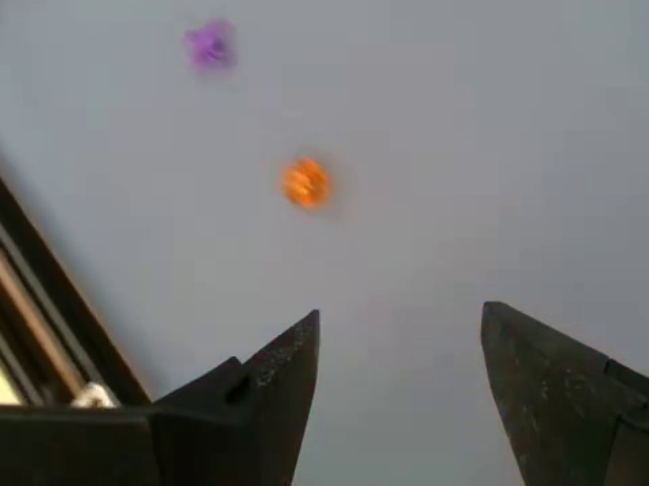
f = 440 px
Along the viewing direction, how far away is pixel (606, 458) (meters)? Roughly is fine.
0.06 m from the camera.

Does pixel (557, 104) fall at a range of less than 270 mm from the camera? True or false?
true

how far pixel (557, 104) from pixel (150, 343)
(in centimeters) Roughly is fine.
26 cm or so.

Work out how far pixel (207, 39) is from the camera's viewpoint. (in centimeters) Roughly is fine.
Close to 25 cm.

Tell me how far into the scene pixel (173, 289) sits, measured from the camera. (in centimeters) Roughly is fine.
Maybe 27 cm.

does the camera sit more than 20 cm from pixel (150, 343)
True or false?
true

